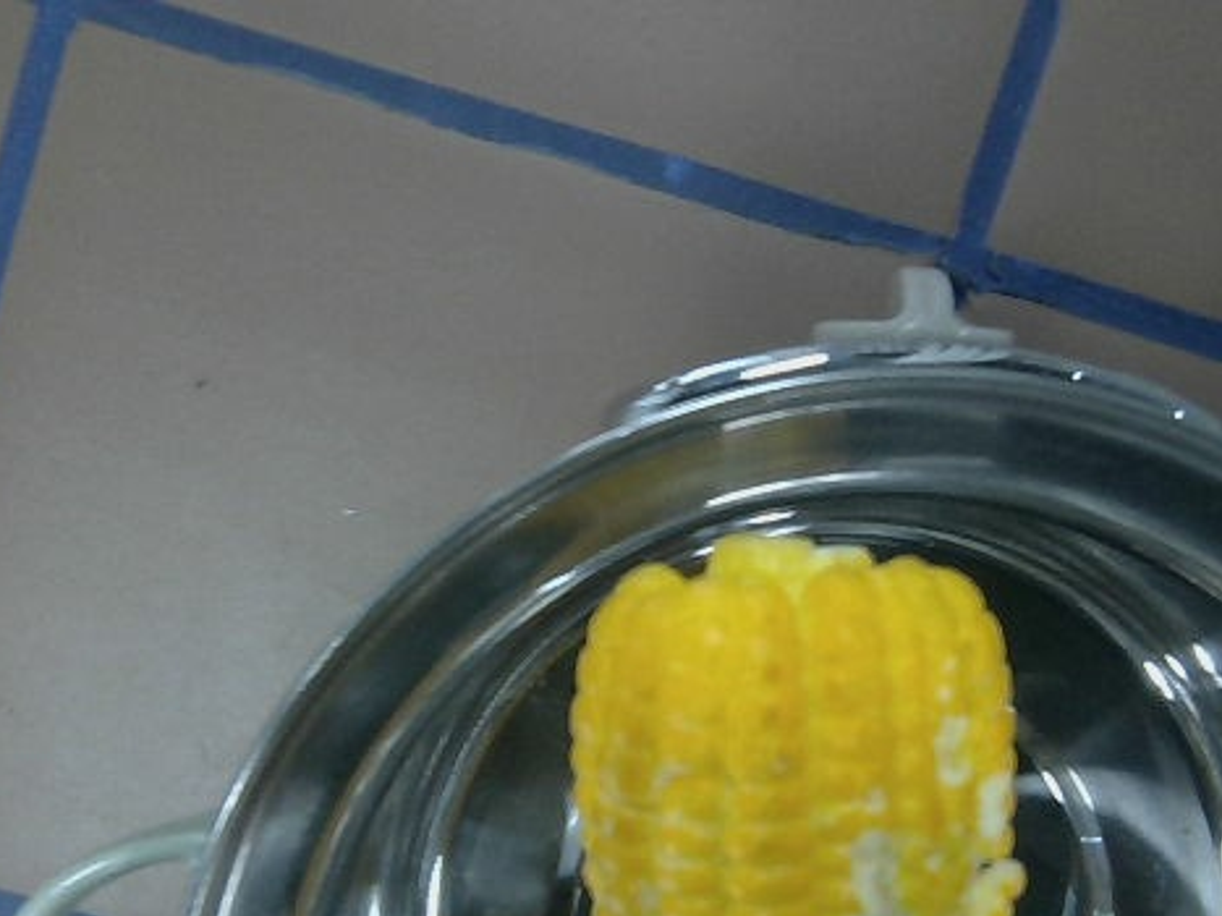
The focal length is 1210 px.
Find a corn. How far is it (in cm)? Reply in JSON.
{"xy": [796, 718], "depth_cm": 12.6}
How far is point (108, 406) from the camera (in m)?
0.323
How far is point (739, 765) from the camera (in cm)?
12.5
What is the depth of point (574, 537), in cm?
20.1
